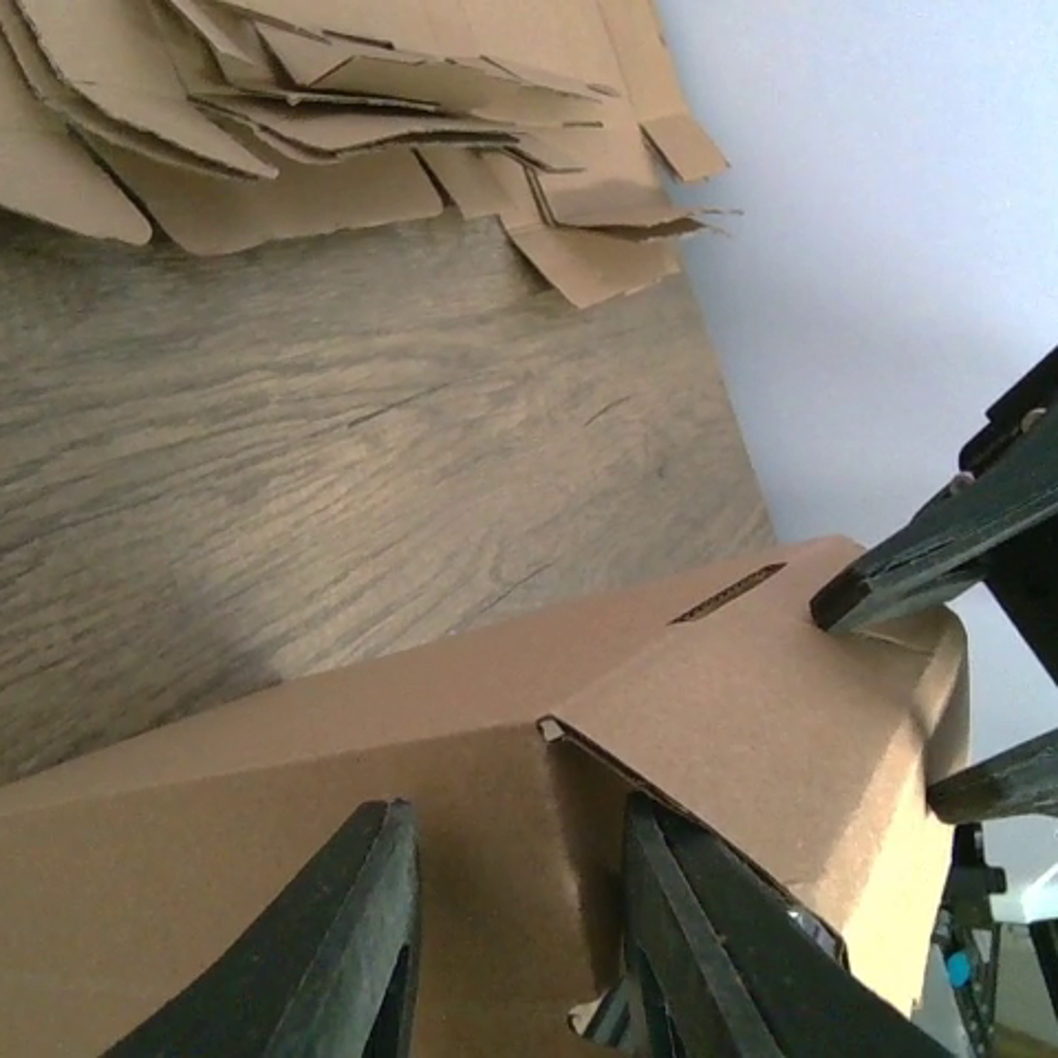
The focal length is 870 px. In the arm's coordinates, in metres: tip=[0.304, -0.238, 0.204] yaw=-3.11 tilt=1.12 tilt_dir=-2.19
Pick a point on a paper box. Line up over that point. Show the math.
Paper box: pixel (54, 904)
Spot straight below the gripper: (484, 851)
Error right in the image ≈ 0.001 m
Error up in the image ≈ -0.008 m
Image right, in the arm's axes = (cos(yaw), sin(yaw)) = (cos(-3.11), sin(-3.11)) = (-1.000, -0.032)
Image up, in the arm's axes = (-sin(yaw), cos(yaw)) = (0.032, -1.000)
Move = error right × image right + error up × image up = 0.001 × (-1.000, -0.032) + (-0.008) × (0.032, -1.000) = (-0.001, 0.008) m
Target = tip + move = (0.304, -0.238) + (-0.001, 0.008) = (0.303, -0.230) m
Length of the move = √((-0.001)² + 0.008²) = 0.008 m
Already lined up (within 0.02 m)? 0.008 < 0.02, so yes
